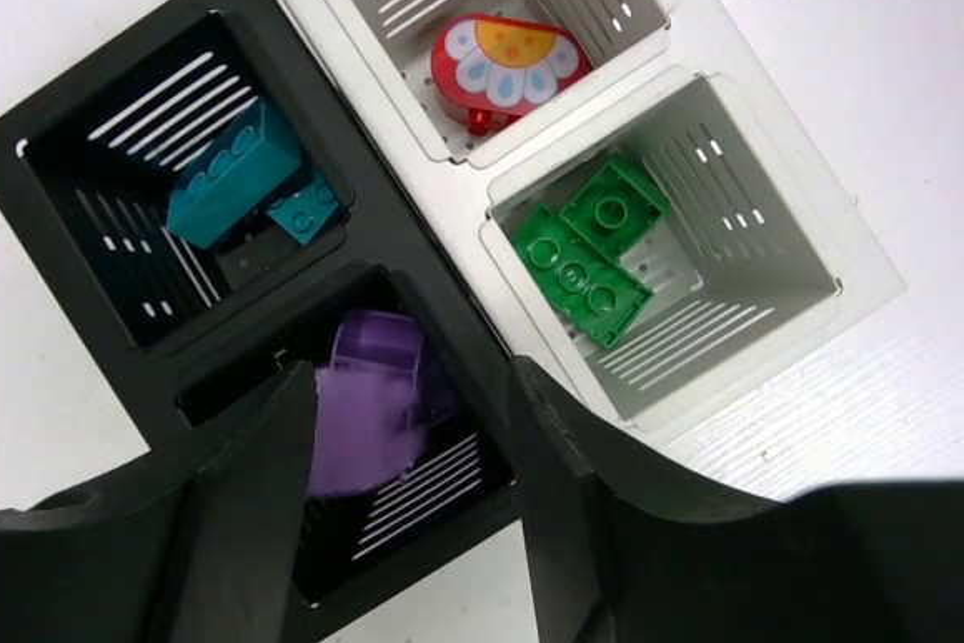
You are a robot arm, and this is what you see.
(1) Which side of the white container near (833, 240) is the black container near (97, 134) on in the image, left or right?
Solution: left
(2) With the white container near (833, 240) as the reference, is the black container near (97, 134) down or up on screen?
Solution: up
